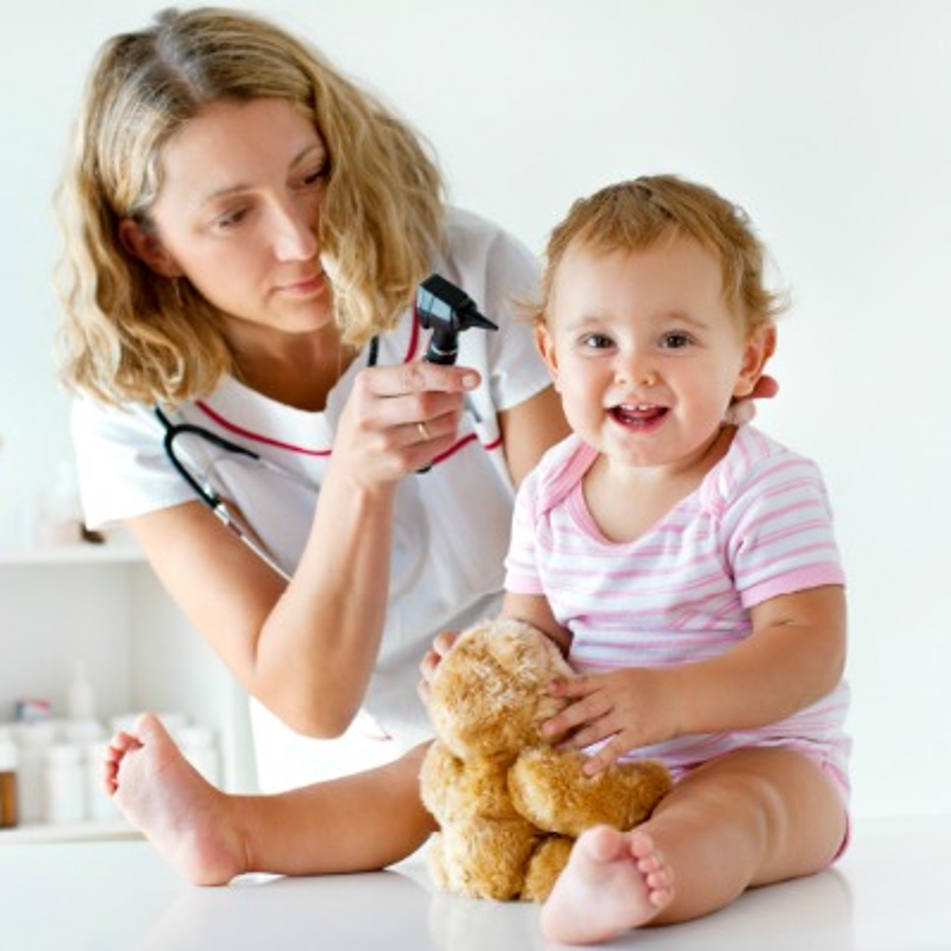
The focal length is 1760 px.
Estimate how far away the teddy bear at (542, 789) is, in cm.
112.3
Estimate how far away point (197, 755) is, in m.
3.207
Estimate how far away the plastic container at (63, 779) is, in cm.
314.5
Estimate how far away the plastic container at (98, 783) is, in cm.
318.2
